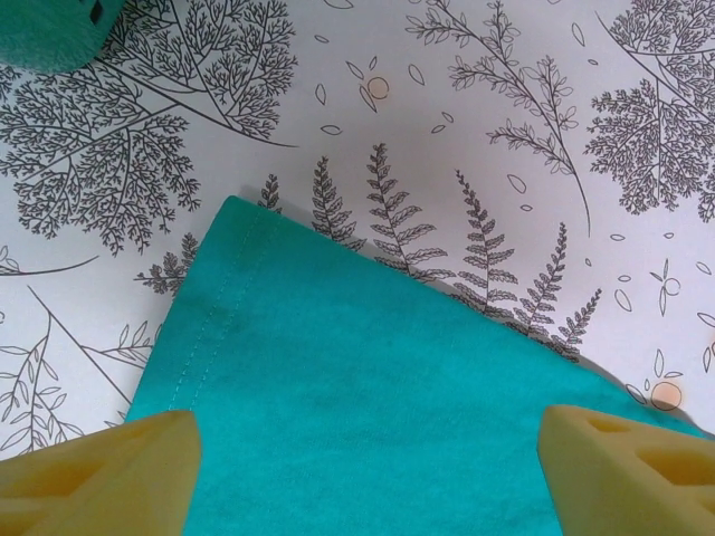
How far ahead of the fingertips, along the gripper's axis, is the plain teal cloth t-shirt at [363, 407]? In cm, please.
=> 4.2
